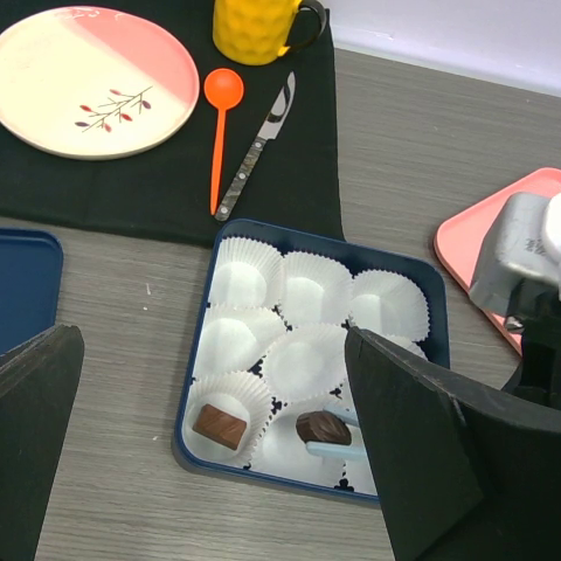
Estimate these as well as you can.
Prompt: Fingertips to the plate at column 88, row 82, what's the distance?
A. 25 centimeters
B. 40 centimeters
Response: B

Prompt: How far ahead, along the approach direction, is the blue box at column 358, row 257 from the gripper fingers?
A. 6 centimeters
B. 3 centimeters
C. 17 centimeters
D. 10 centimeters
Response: C

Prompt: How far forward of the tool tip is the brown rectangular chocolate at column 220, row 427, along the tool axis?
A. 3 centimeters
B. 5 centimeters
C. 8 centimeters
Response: B

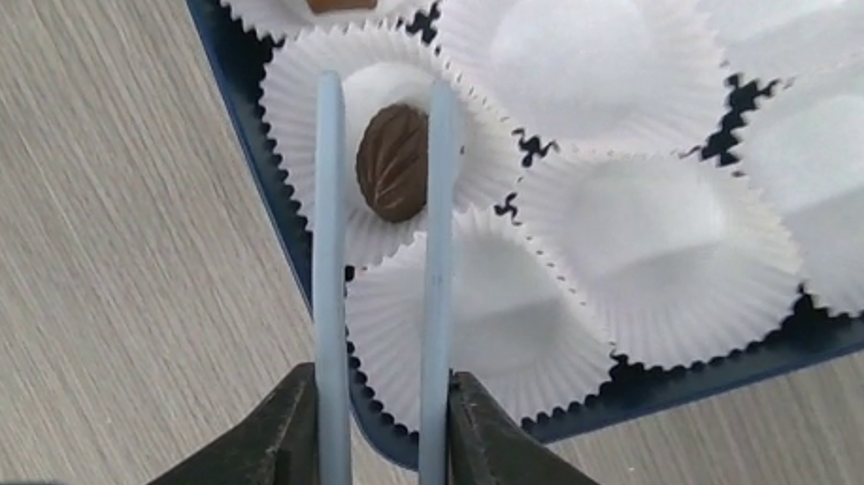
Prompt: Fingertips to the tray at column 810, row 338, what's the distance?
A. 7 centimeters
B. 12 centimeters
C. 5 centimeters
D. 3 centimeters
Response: B

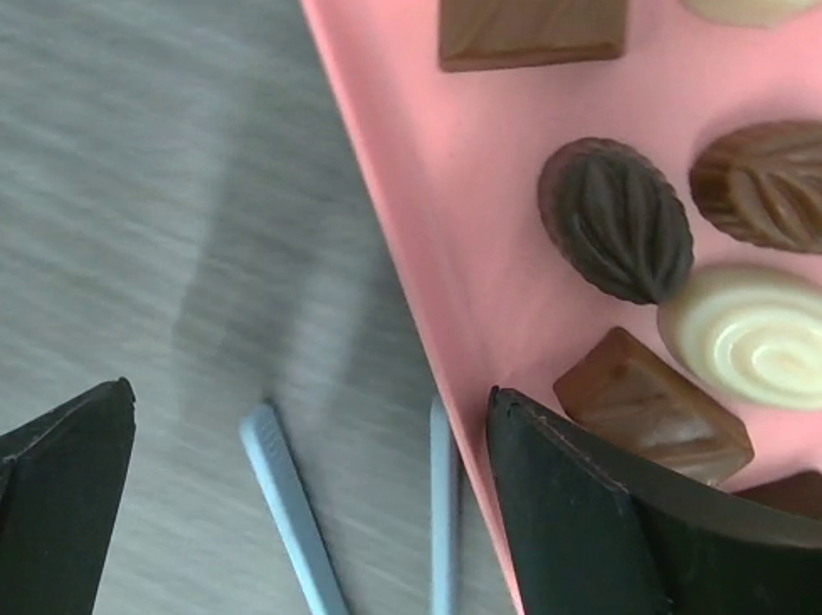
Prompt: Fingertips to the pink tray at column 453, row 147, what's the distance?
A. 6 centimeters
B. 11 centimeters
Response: A

